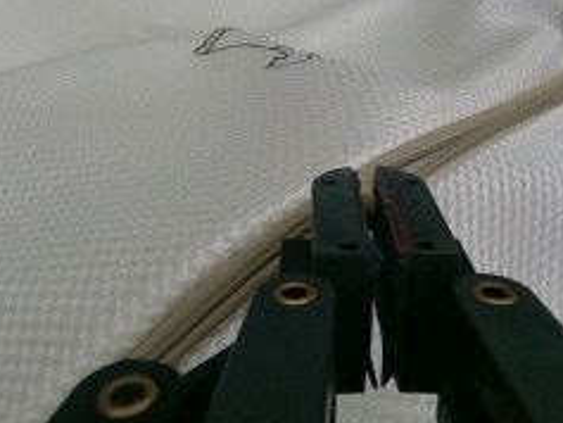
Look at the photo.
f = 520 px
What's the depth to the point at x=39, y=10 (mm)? 331 millimeters.
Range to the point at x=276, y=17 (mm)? I'd say 362 millimeters.
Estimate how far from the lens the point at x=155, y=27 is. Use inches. About 13.2 inches.
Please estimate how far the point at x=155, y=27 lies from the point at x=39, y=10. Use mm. Just about 73 millimeters.
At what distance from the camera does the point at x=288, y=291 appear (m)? Approximately 0.075 meters.
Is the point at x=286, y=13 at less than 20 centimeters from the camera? Nope.
